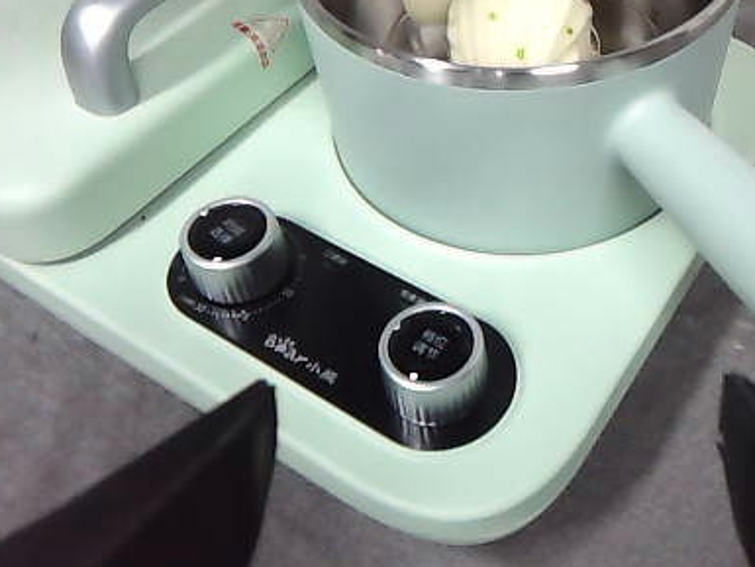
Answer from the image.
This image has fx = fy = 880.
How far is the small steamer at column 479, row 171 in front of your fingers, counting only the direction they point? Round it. 17 cm.
